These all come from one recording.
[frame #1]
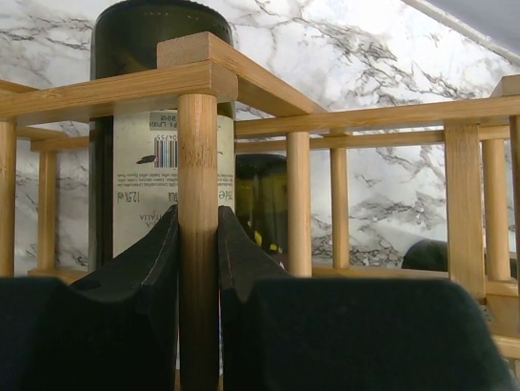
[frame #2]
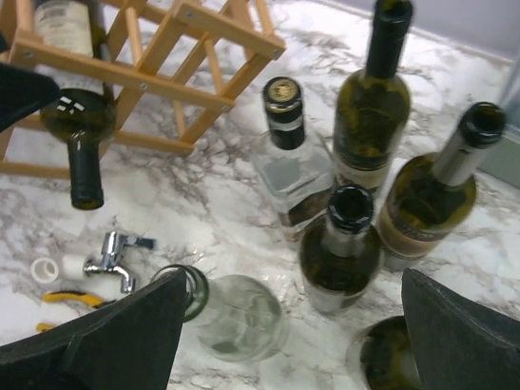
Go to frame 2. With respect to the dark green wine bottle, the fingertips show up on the left side of the frame.
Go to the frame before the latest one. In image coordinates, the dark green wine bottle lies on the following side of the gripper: left.
